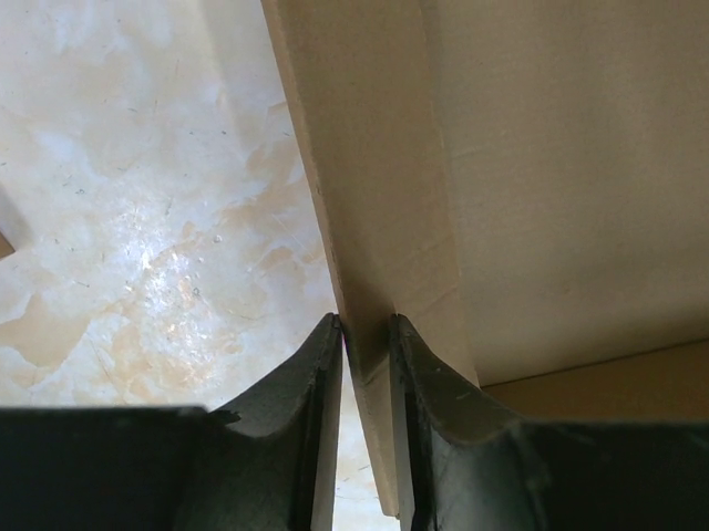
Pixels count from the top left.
From the camera, how far is the spot at column 83, row 476? [mm] Digits only.
31
For this image, determine the depth of the spot at column 206, row 196. [mm] Digits only.
186
depth of the spot at column 429, row 294
[mm] Digits only.
174
Has the spot at column 655, row 83 got more than 100 millimetres of space between it and the camera? Reply YES or NO.
YES
What's the length of the vector from the spot at column 655, row 83 to the spot at column 206, row 196? [mm] Digits only.
175
